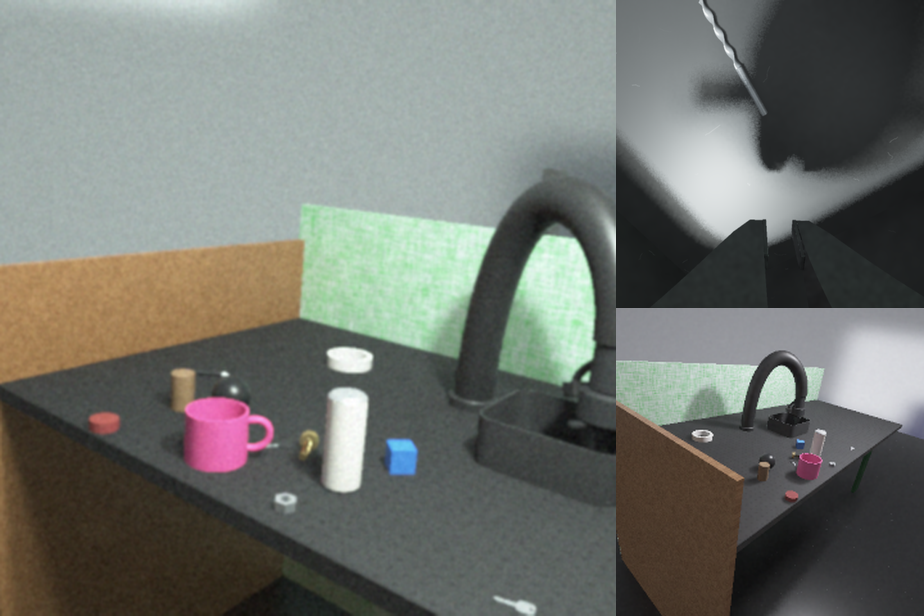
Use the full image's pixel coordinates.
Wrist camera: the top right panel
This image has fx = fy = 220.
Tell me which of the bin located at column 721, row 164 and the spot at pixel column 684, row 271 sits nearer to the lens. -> The bin located at column 721, row 164
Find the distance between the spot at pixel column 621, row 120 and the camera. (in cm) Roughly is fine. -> 10 cm
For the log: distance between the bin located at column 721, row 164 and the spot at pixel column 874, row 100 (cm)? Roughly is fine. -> 8 cm
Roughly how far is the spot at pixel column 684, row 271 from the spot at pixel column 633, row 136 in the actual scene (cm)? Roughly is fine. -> 9 cm
